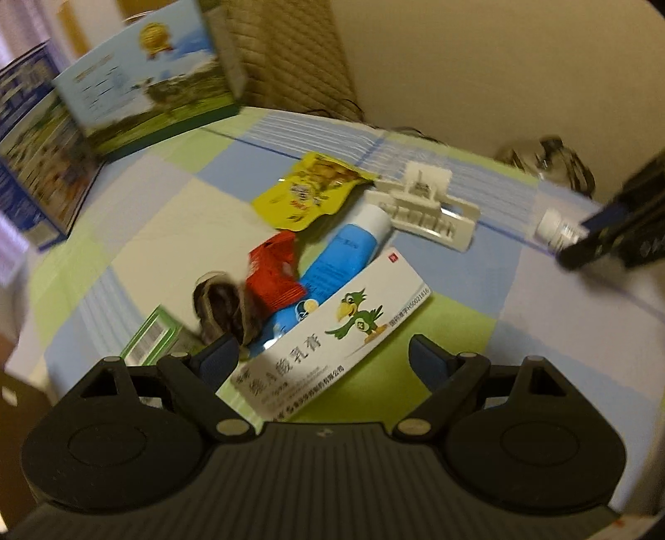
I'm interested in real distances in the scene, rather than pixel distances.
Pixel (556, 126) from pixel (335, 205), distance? 636 mm.
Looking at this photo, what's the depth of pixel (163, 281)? 255 mm.
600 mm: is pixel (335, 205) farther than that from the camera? Nope.
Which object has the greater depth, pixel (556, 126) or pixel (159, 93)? Pixel (556, 126).
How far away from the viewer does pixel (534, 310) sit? 175 mm.
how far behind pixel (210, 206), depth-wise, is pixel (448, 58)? 264 mm.
